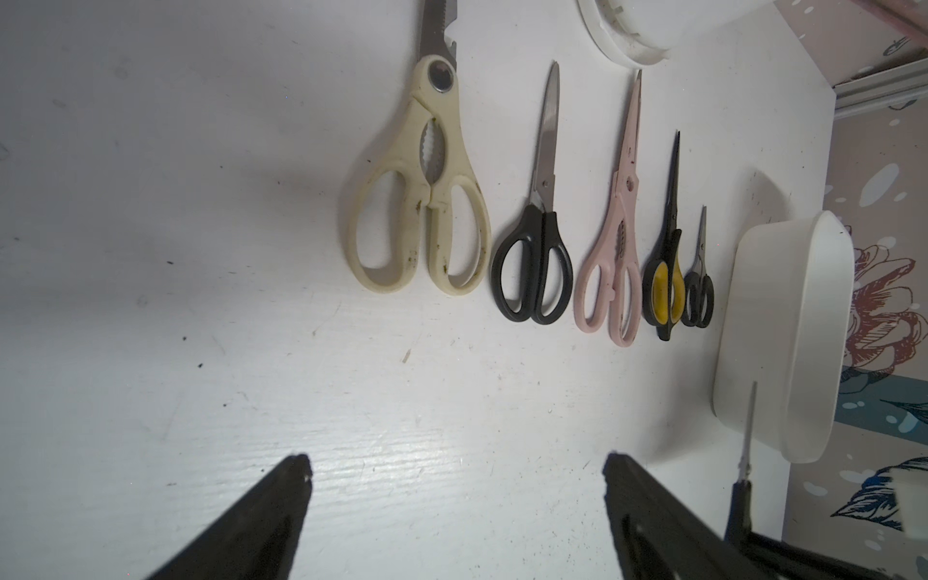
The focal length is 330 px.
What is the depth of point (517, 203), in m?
0.219
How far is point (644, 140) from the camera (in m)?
0.283
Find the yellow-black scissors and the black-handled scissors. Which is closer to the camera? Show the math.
Yellow-black scissors: pixel (662, 279), depth ≈ 29.2 cm
Black-handled scissors: pixel (701, 291), depth ≈ 33.3 cm
Depths: 29.2 < 33.3
Closer to the camera: yellow-black scissors
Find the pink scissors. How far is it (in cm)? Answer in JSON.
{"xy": [614, 258], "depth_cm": 26.0}
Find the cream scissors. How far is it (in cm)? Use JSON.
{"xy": [433, 95], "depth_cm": 17.4}
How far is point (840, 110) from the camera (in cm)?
54.9
